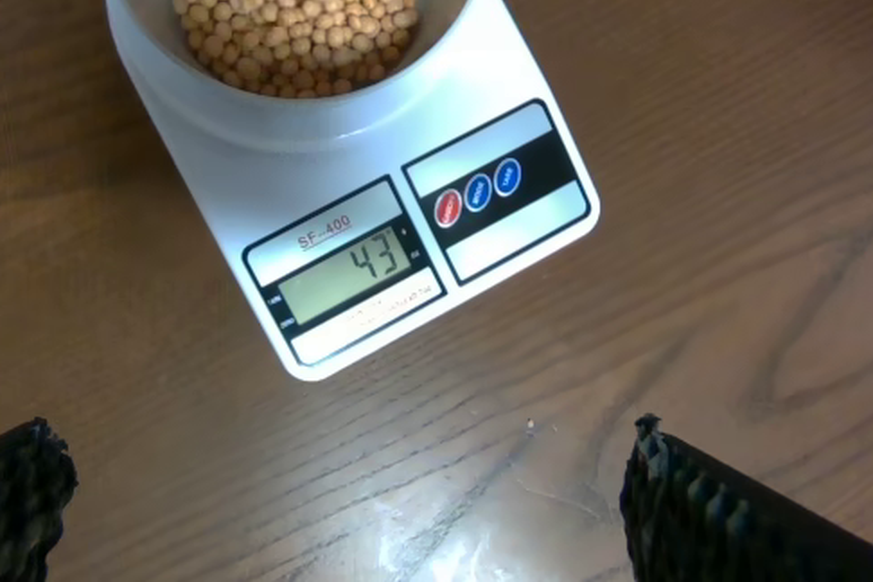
<question>The white scale @ (376, 225): left or right of the hand?</question>
<answer>right</answer>
<question>Sideways distance, fingertips to the display @ (365, 264)?</question>
<answer>0.006 m to the right</answer>
<question>how far ahead of the gripper tips is the white scale @ (376, 225) along its axis</question>
<answer>0.148 m</answer>
